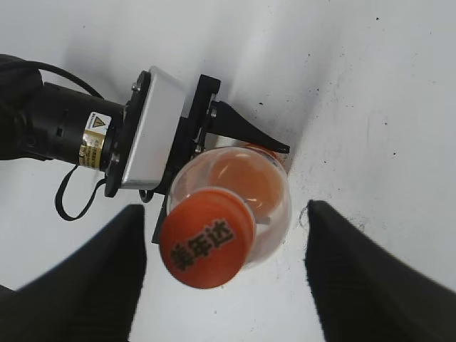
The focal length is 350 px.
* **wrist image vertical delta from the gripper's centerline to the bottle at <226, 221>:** 0.7cm up
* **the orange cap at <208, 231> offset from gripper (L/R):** 0.6cm to the left
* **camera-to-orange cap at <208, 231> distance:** 11.4cm
